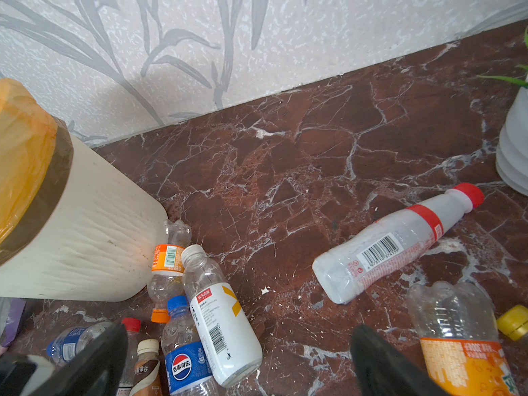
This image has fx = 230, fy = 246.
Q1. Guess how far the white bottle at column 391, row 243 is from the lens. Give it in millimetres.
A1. I'd say 252mm.

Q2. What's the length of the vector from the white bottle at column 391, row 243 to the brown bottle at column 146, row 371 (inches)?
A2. roughly 14.7in

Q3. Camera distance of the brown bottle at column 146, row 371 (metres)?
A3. The depth is 0.341m.

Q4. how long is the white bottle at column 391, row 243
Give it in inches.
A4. Estimated 8.2in.

